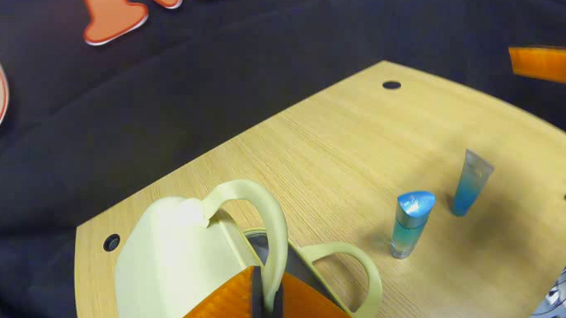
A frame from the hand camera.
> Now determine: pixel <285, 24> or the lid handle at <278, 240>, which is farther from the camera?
Pixel <285, 24>
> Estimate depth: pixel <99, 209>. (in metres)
0.524 metres
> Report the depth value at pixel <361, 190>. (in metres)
0.431 metres
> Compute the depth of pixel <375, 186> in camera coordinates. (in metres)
0.430 metres
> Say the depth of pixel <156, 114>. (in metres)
0.492 metres
